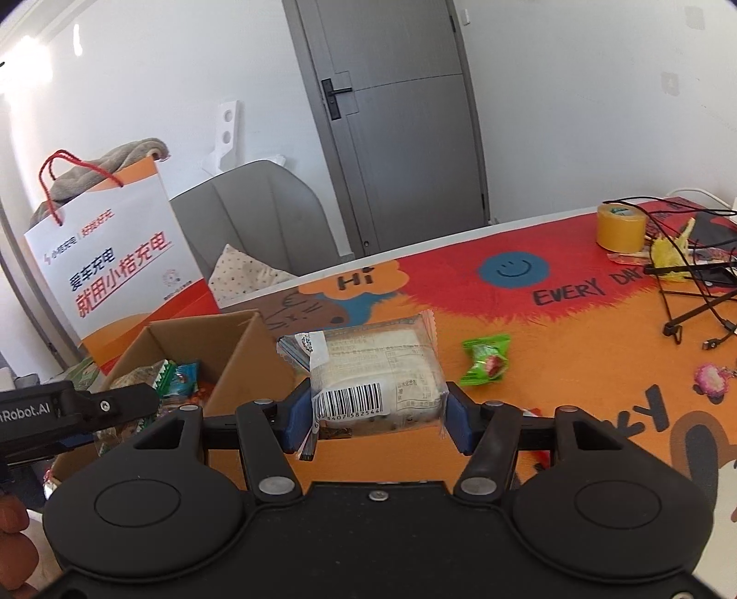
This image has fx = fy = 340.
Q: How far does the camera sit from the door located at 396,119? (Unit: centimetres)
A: Roughly 164 centimetres from the viewpoint.
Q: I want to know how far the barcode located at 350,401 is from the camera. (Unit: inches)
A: Its depth is about 5 inches.
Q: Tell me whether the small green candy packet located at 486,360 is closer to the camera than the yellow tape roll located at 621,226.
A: Yes.
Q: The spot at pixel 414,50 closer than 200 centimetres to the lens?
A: Yes.
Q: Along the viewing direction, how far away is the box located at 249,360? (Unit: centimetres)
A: Estimated at 24 centimetres.
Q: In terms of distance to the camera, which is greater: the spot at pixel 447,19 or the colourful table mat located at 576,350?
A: The spot at pixel 447,19 is the farther one.
